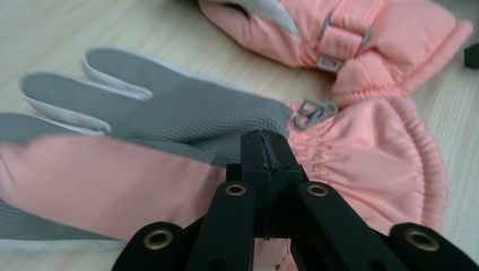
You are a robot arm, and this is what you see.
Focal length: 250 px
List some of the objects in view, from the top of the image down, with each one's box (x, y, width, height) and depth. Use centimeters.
1. pink and gray glove: [199, 0, 273, 107]; 13.4 cm
2. pink and gray glove: [0, 49, 446, 192]; 14.4 cm
3. black plastic part: [185, 182, 70, 89]; 6.6 cm

